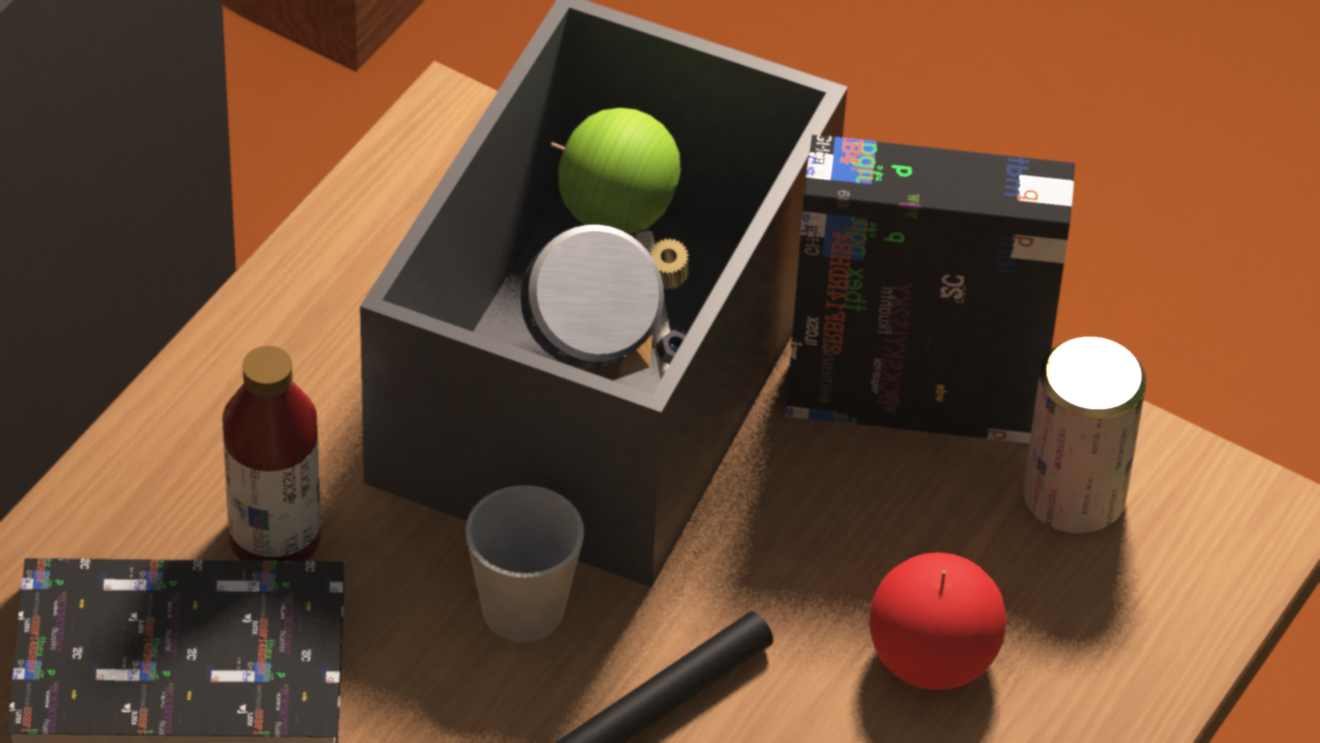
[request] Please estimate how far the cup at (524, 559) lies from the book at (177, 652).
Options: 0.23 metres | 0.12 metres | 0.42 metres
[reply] 0.23 metres
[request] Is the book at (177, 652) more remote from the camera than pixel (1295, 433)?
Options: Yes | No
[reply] No
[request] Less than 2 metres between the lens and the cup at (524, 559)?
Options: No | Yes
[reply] No
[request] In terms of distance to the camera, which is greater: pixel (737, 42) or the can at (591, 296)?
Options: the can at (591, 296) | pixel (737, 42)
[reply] pixel (737, 42)
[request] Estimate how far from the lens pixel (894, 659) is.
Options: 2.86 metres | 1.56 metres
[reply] 2.86 metres
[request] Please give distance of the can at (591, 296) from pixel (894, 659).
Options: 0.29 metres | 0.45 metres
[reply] 0.29 metres
